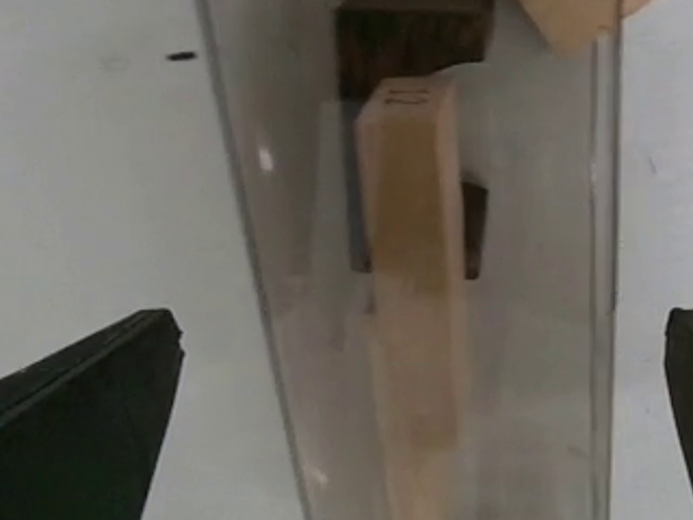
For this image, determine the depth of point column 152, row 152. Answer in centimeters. Around 22.4 centimeters.
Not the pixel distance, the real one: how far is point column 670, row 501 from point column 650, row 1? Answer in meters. Around 0.151 meters.
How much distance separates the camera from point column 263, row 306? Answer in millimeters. Around 242 millimeters.
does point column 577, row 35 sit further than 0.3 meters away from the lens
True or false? False.
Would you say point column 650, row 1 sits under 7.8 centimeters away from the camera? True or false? False.
